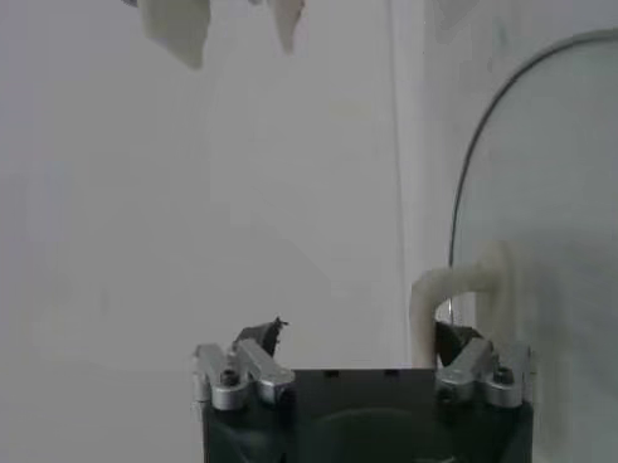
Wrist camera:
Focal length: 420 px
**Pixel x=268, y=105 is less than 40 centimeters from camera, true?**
No

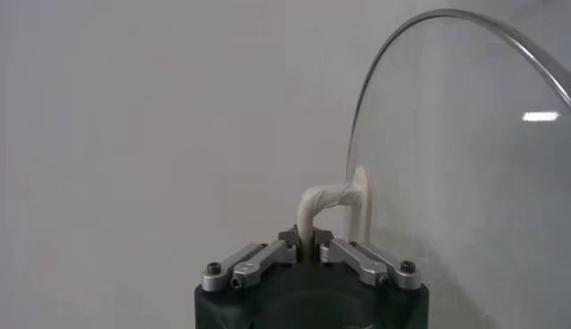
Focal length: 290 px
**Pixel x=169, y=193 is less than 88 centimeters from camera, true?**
Yes

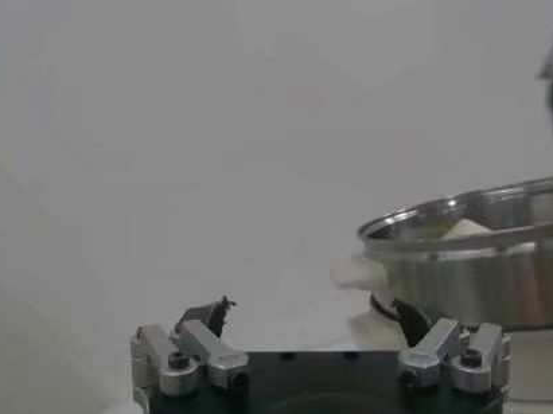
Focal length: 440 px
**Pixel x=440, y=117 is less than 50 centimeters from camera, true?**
No

